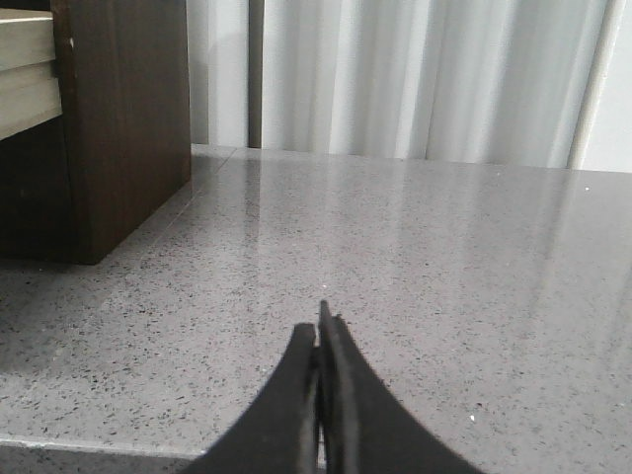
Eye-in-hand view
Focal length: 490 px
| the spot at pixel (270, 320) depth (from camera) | 32.1cm |
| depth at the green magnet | green magnet not visible |
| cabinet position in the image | (129, 127) |
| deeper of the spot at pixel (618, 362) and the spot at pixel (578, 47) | the spot at pixel (578, 47) |
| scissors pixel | not in the image |
